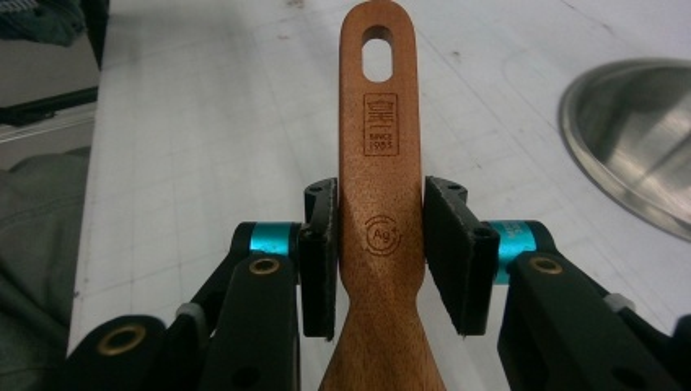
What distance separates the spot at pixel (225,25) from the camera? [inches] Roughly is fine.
Around 12 in.
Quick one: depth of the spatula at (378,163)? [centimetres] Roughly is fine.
Roughly 9 cm from the viewpoint.
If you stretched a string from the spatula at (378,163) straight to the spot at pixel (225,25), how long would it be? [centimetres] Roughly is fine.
Somewhere around 28 cm.
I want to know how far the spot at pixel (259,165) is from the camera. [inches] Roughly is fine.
The depth is 8 in.
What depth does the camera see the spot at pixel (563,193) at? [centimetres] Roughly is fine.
About 18 cm.
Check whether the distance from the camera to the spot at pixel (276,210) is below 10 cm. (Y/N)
N
